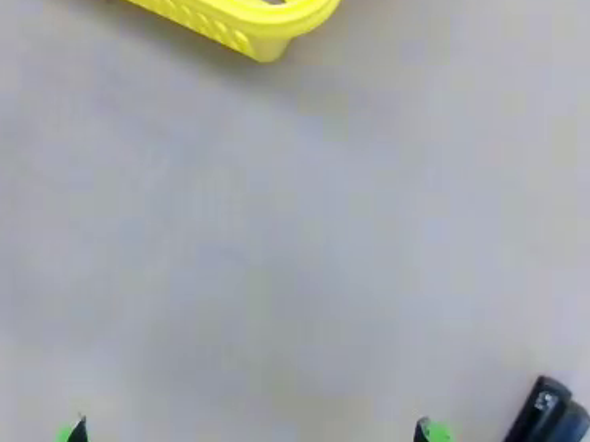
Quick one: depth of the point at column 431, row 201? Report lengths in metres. Depth: 0.398 metres.
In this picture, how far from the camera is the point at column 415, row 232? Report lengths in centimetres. 39.7 centimetres.
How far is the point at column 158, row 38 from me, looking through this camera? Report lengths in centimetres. Looks like 39.5 centimetres.
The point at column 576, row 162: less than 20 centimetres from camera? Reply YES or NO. NO
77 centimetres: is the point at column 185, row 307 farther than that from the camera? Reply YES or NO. NO
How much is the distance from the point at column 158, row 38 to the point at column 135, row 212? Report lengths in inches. approx 5.0 inches
